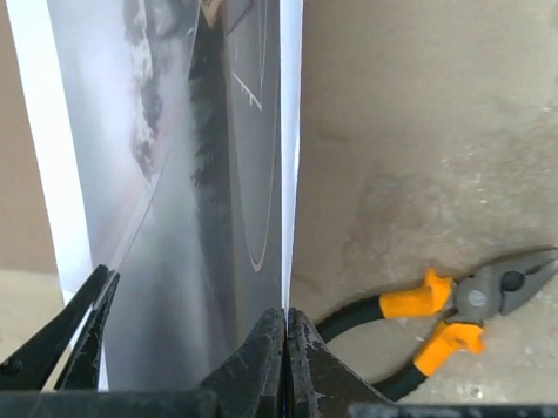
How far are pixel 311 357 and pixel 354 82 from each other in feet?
0.633

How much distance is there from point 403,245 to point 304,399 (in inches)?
7.40

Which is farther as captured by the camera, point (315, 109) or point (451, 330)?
point (315, 109)

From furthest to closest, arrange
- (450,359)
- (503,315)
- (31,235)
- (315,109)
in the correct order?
(31,235) > (315,109) > (450,359) > (503,315)

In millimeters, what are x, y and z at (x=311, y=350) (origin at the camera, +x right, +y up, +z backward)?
(7, -29, -104)

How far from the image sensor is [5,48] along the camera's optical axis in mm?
374

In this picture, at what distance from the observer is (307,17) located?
0.275m

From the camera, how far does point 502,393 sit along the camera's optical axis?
0.239 meters

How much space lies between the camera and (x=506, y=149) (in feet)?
0.769

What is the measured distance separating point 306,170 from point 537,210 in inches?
4.59

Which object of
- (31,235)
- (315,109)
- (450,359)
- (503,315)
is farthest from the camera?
(31,235)

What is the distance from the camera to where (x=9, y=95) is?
0.373 meters

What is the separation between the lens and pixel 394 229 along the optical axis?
0.849 ft

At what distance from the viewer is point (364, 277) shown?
0.266 m

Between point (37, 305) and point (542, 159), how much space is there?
345mm

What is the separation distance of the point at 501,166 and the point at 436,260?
2.12 inches

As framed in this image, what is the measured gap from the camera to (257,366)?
0.095 metres

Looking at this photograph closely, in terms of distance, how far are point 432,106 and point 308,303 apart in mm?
122

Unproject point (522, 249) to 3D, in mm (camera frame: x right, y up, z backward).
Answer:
(113, -19, -233)

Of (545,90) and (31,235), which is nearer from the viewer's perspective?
(545,90)

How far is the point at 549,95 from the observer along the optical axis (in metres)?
0.226

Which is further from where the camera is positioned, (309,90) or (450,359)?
(309,90)

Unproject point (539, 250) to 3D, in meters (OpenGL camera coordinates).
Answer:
(0.117, -0.019, -0.224)
